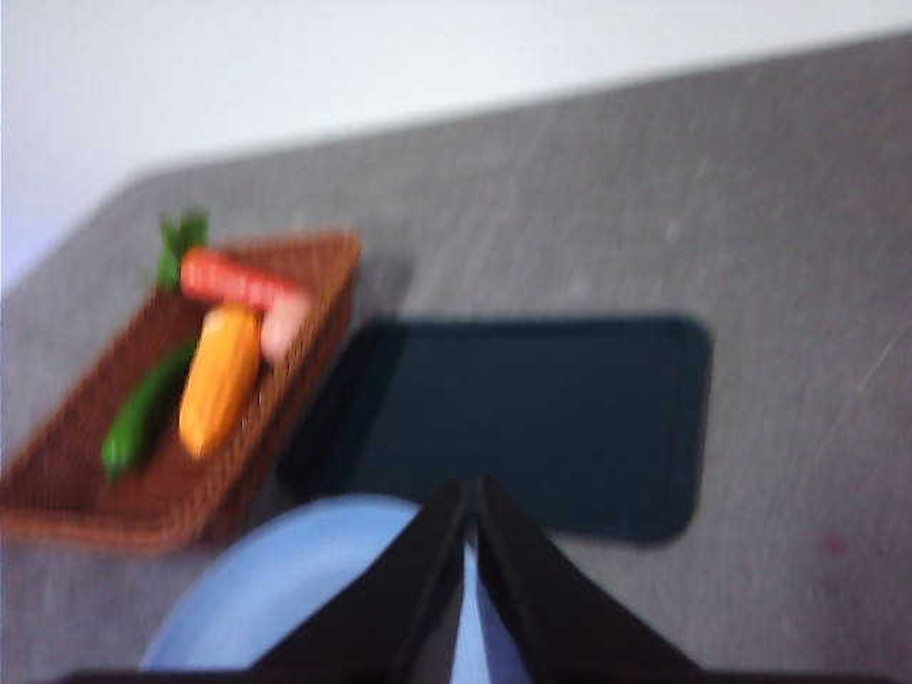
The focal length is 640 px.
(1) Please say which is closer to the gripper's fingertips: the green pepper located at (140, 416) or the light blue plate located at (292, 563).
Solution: The light blue plate.
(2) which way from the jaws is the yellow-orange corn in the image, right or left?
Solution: Left.
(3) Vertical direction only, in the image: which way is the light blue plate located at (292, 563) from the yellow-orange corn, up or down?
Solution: Down.
